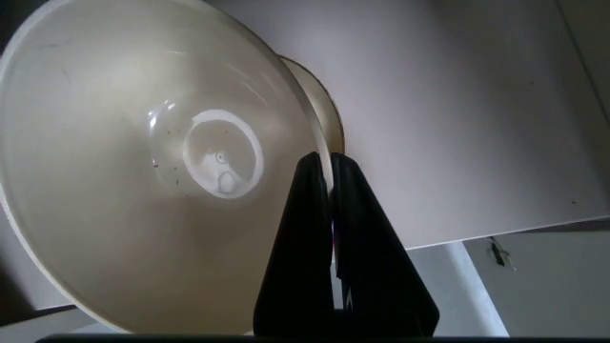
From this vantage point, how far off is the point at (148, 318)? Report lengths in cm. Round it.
16 cm.
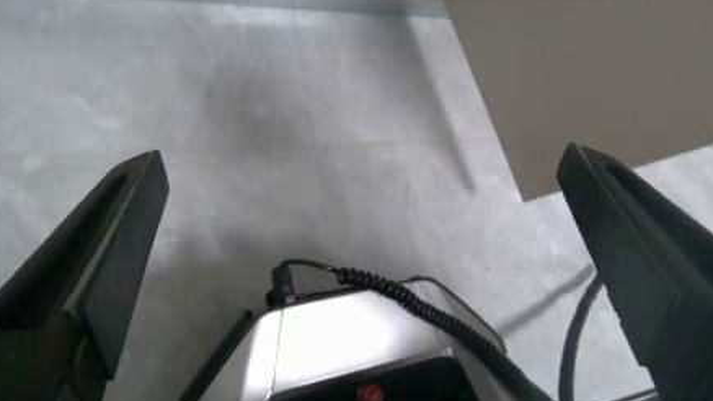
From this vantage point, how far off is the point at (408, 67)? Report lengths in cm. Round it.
105 cm.
